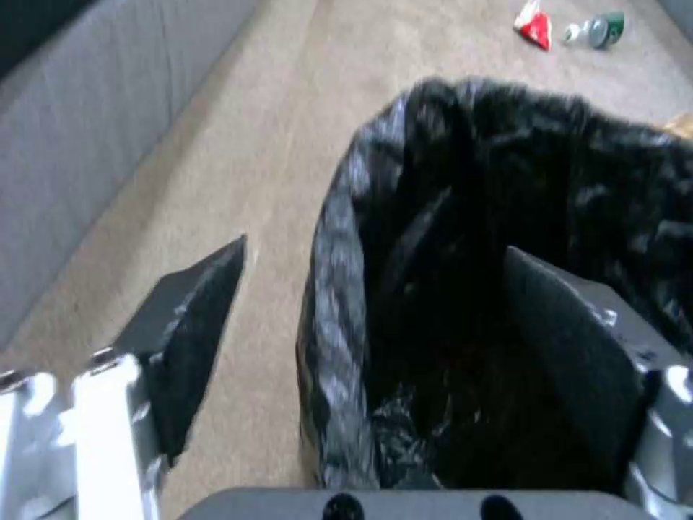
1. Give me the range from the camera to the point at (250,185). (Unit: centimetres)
54.3 centimetres
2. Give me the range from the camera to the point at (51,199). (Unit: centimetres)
37.7 centimetres
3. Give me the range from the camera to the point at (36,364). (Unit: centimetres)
37.3 centimetres
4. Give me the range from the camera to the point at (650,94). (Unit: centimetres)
88.6 centimetres
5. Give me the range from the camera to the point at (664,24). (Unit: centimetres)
114.1 centimetres
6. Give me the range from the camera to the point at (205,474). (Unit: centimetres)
34.6 centimetres
